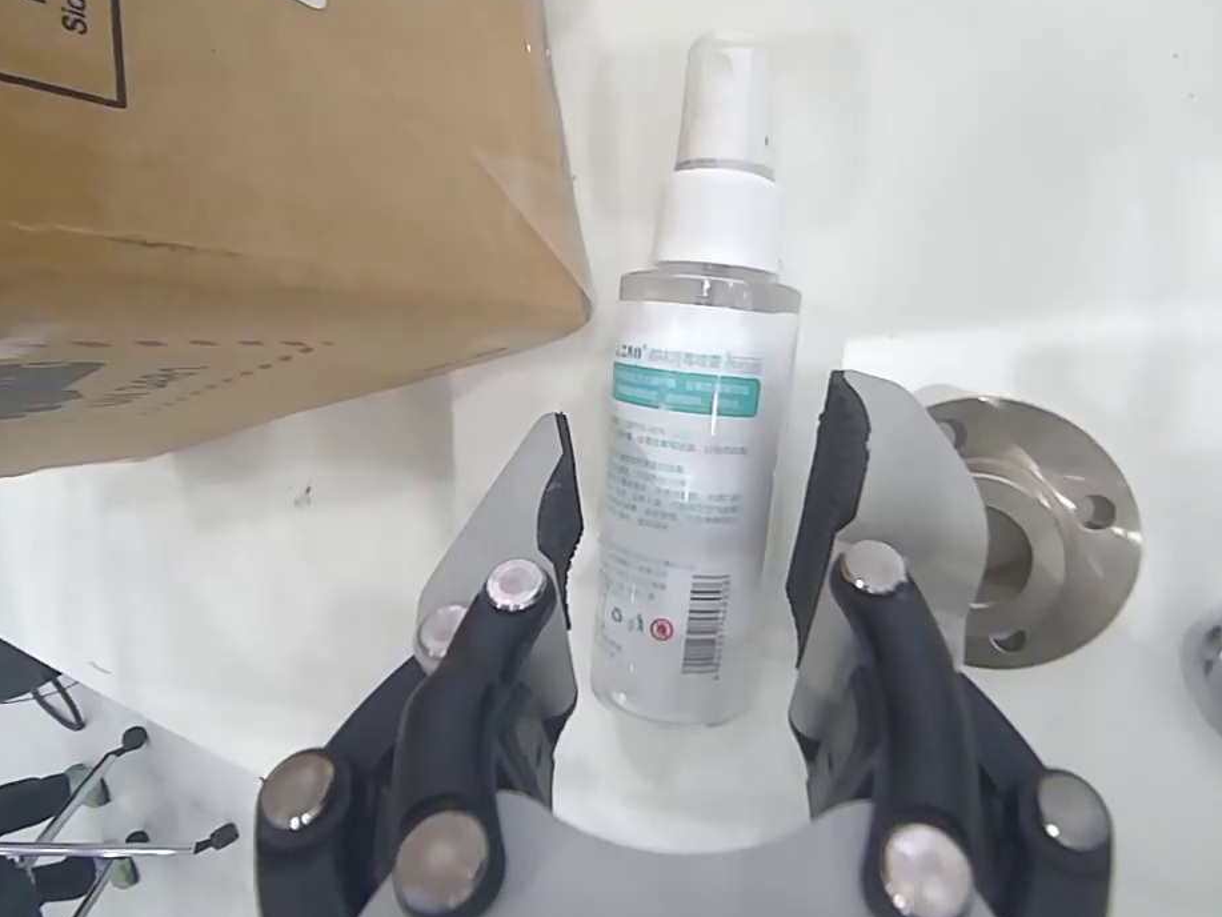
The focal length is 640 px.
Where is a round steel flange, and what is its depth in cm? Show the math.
Location: (1048, 552)
Edges: (1018, 400), (1065, 655)
Size in pixels = √((1065 − 1018)² + (655 − 400)²) = 259 px
Physical size ≈ 4.9 cm
Depth = focal length × physical size / size in pixels = 640 × 4.9 / 259 = 12.1 cm
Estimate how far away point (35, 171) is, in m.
0.071
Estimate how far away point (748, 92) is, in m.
0.125
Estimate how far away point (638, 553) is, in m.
0.128
